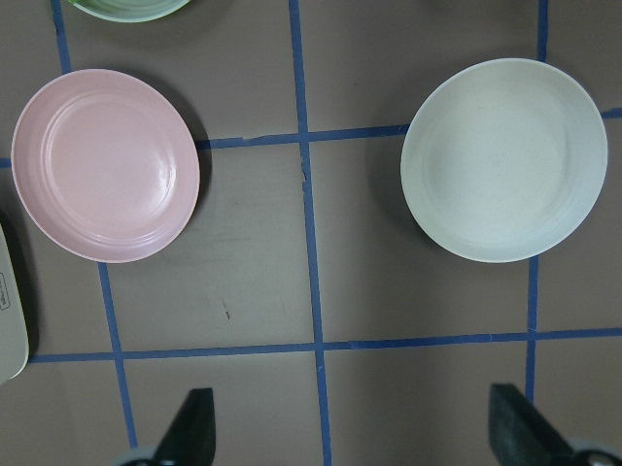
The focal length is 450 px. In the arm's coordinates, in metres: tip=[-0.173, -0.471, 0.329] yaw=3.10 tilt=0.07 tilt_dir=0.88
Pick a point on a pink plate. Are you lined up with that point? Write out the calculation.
Pink plate: at (106, 162)
Where the gripper would land: (341, 234)
Offset right in the picture: about -0.251 m
Offset up in the picture: about 0.082 m
Picture right, in the arm's axes = (cos(yaw), sin(yaw)) = (cos(3.10), sin(3.10)) = (-0.999, 0.042)
Picture up, in the arm's axes = (-sin(yaw), cos(yaw)) = (-0.042, -0.999)
Move = offset right * picture right + offset up * picture up = -0.251 * (-0.999, 0.042) + 0.082 * (-0.042, -0.999) = (0.247, -0.092) m
Goal = tip + move = (-0.173, -0.471) + (0.247, -0.092) = (0.074, -0.563) m
Length of the move = sqrt(0.247^2 + (-0.092)^2) = 0.264 m
Lined up (within 0.02 m)? 0.264 >= 0.02, so no
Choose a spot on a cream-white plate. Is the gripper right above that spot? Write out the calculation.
Cream-white plate: at (503, 158)
Where the gripper would land: (341, 234)
Offset right in the picture: about 0.165 m
Offset up in the picture: about 0.079 m
Picture right, in the arm's axes = (cos(yaw), sin(yaw)) = (cos(3.10), sin(3.10)) = (-0.999, 0.042)
Picture up, in the arm's axes = (-sin(yaw), cos(yaw)) = (-0.042, -0.999)
Move = offset right * picture right + offset up * picture up = 0.165 * (-0.999, 0.042) + 0.079 * (-0.042, -0.999) = (-0.168, -0.072) m
Goal = tip + move = (-0.173, -0.471) + (-0.168, -0.072) = (-0.341, -0.543) m
Length of the move = sqrt((-0.168)^2 + (-0.072)^2) = 0.183 m
Lined up (within 0.02 m)? 0.183 >= 0.02, so no
